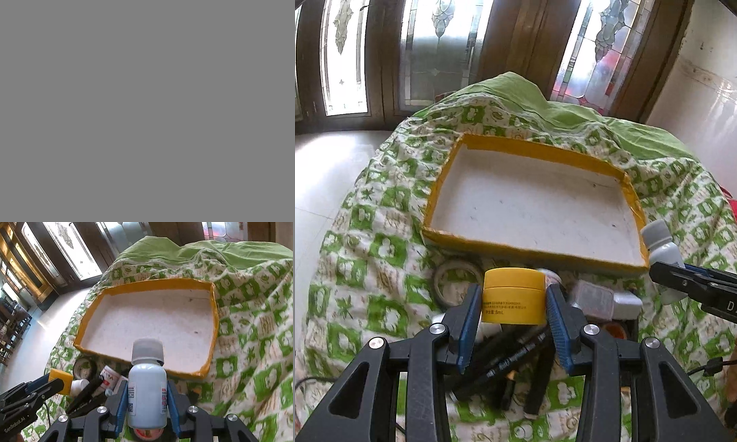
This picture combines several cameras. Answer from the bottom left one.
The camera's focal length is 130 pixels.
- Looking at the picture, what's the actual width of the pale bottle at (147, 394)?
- A grasp on the pale bottle at (147, 394) requires a jaw opening of about 1.3 in.
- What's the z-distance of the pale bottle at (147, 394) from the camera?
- The pale bottle at (147, 394) lies at roughly 3.8 in from the camera.
